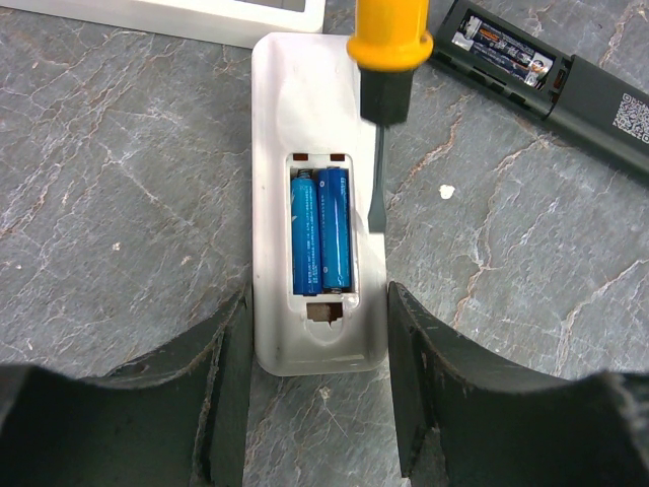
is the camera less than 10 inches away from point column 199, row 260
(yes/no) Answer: yes
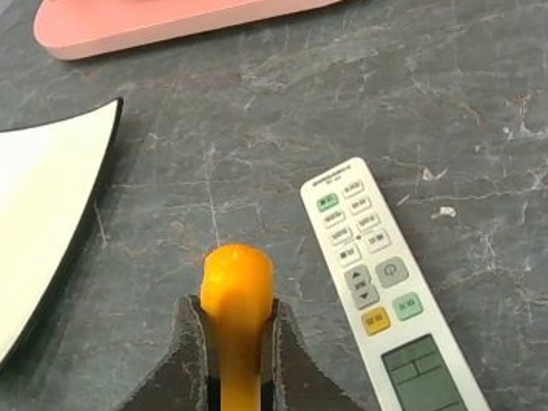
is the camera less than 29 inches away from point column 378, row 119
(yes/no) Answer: yes
